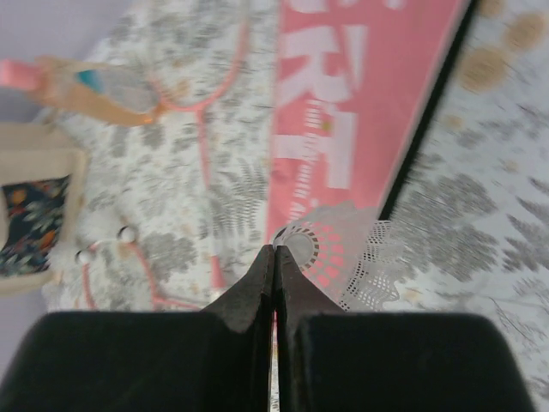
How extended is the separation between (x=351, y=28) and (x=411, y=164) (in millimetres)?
155

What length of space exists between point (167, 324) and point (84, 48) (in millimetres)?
752

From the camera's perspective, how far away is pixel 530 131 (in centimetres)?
29.4

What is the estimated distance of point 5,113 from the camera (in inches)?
27.94

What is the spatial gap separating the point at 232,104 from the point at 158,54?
0.177 meters

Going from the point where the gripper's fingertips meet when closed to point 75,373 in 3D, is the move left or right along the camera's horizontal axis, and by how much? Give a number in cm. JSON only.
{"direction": "left", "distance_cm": 1.7}

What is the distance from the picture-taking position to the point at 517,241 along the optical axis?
0.307 metres

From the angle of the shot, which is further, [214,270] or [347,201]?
[214,270]

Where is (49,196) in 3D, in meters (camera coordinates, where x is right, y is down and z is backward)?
(-0.430, -0.025, -0.625)

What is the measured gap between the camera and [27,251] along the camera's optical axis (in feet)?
2.080

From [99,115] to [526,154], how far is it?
50.7cm

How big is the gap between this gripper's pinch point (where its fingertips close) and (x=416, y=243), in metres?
0.253

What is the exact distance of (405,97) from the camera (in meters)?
0.330

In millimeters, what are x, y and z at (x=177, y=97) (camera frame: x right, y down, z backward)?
(-154, -173, -515)

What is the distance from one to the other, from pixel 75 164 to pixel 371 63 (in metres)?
0.589

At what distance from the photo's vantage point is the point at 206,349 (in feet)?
0.104

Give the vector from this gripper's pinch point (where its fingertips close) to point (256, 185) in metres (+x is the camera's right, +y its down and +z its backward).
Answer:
(-0.027, -0.051, -0.305)

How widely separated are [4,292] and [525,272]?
883 millimetres

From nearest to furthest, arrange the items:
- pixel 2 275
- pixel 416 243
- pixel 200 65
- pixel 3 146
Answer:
pixel 416 243 → pixel 200 65 → pixel 3 146 → pixel 2 275

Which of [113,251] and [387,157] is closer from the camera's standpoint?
[387,157]

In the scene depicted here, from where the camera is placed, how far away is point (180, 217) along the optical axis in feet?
1.767

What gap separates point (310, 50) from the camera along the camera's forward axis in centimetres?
36.9

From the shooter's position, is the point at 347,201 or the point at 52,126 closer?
the point at 347,201

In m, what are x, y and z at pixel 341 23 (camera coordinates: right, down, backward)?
(0.067, -0.196, -0.351)

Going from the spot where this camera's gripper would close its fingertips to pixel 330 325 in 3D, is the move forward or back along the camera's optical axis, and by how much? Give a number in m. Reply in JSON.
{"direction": "back", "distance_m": 0.116}

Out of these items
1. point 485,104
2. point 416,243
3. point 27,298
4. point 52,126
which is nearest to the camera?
point 485,104

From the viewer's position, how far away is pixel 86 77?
0.431m
